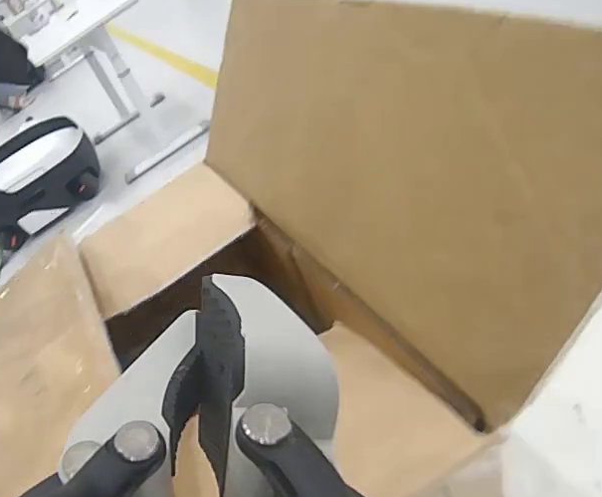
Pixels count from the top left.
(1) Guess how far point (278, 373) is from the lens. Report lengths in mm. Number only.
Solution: 97
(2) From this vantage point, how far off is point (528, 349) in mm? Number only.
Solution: 170
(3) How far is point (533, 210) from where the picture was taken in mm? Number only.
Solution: 170
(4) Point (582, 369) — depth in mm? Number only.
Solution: 342
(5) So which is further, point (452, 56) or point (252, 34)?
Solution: point (252, 34)
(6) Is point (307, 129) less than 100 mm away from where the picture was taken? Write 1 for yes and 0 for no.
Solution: 0
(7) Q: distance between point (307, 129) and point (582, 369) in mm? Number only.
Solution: 246
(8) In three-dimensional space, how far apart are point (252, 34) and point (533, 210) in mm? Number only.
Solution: 211
